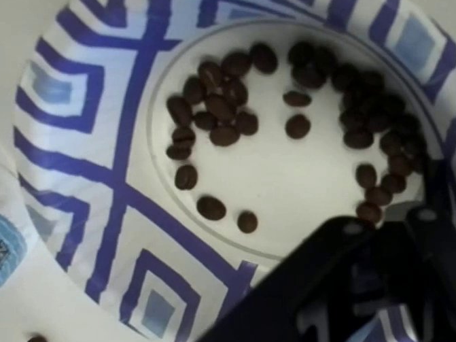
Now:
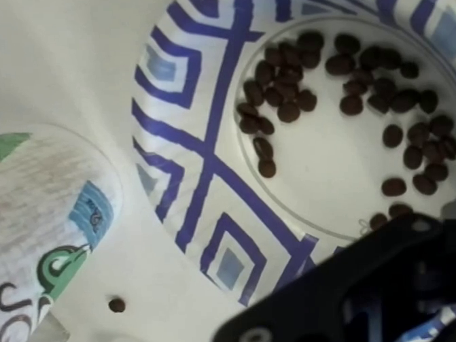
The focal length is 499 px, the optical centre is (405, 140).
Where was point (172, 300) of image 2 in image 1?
[103, 338]
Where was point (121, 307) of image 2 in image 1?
out of view
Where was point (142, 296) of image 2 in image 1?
[66, 335]
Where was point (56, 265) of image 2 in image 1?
out of view
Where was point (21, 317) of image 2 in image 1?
out of view
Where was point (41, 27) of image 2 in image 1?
out of view
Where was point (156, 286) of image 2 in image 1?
[83, 323]
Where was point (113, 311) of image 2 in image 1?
out of view
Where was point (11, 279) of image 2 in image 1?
out of view
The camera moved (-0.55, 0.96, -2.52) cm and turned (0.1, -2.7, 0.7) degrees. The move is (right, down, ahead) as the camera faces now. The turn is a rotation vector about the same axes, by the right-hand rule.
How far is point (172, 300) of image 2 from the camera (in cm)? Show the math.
In image 1: (103, 338)
Lens distortion: small
Corrected for the turn = (103, 338) rotated by (-0.1, 2.7, -0.7) degrees = (136, 337)
Disparity in y = 337 - 300 = 37 px
Pixels from centre = 337 - 140 = 197 px
Depth = (focal length × move down - pixels from centre × move ahead) / disparity = (499 × 0.96 - 197 × (-2.52)) / 37 = (479.04 - (-496.44)) / 37 = 975.48 / 37 = 26.4 cm
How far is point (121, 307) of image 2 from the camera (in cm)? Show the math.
In image 1: out of view, so can't triangulate
Estimated depth ≈ 26.6 cm
